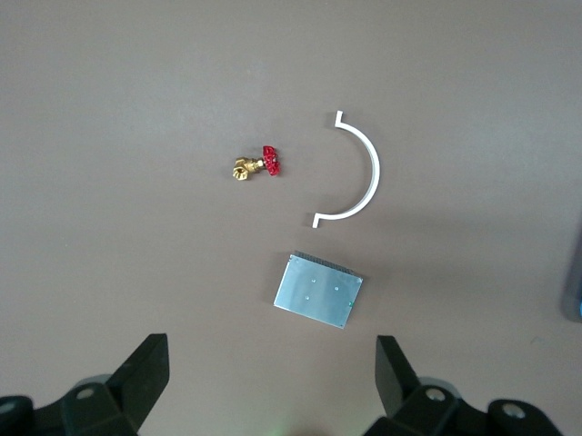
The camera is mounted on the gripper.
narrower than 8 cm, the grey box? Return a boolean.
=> False
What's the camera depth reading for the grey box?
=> The range from the camera to the grey box is 60.6 cm.
